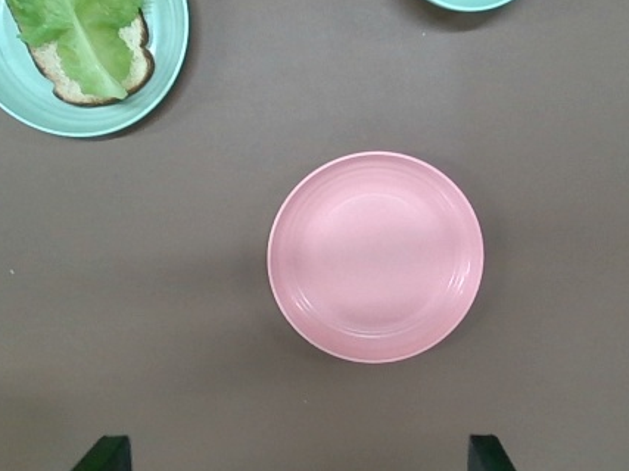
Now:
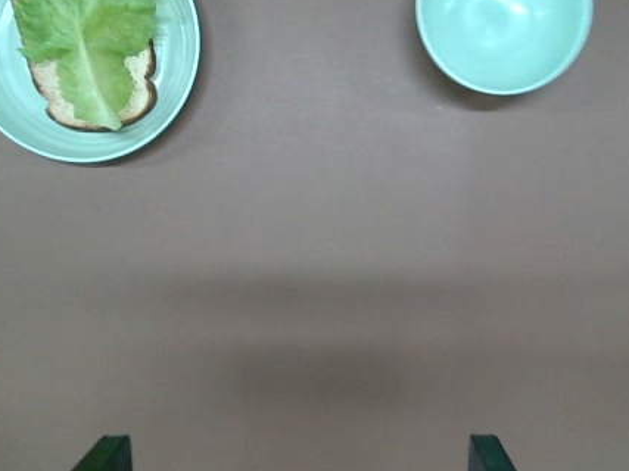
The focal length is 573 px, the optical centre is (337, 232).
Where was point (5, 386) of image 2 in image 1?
[59, 354]
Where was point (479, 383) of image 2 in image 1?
[495, 289]
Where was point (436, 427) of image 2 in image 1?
[461, 335]
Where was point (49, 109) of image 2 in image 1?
[55, 90]
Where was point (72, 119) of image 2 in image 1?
[80, 96]
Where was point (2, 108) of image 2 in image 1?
[11, 95]
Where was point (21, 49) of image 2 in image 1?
[19, 35]
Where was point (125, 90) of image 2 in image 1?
[124, 60]
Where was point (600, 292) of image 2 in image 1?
[598, 188]
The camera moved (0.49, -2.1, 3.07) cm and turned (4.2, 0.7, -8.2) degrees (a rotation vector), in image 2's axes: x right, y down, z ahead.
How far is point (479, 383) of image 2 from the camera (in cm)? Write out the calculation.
Match in image 1: (495, 289)
Lens distortion: small
Without the rotation = (495, 289) rotated by (-4.2, -0.7, 8.2) degrees = (476, 353)
Parallax in y = 353 - 383 = -30 px
Pixels from centre = 353 - 232 = 121 px
Depth = (focal length * move down - pixels from centre * move ahead) / parallax = (573 * (-2.1) - 121 * 3.07) / (-30) = (-1203.3 - 371.47) / (-30) = -1574.77 / (-30) = 52.5 cm
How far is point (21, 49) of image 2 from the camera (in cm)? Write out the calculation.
Match in image 1: (19, 35)
Lens distortion: small
Without the rotation = (19, 35) rotated by (-4.2, -0.7, 8.2) degrees = (46, 37)
Parallax in x = 46 - 21 = 25 px
Pixels from centre = 46 - 337 = -291 px
Depth = (focal length * move right - pixels from centre * move ahead) / parallax = (573 * 0.49 - (-291) * 3.07) / 25 = (280.77 - (-893.37)) / 25 = 1174.14 / 25 = 47.0 cm
